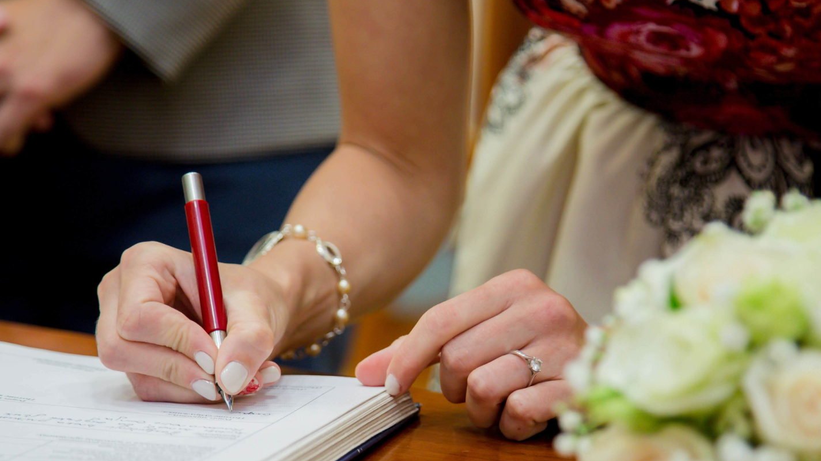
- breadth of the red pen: 1 cm
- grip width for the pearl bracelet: 6 cm
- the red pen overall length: 12 cm
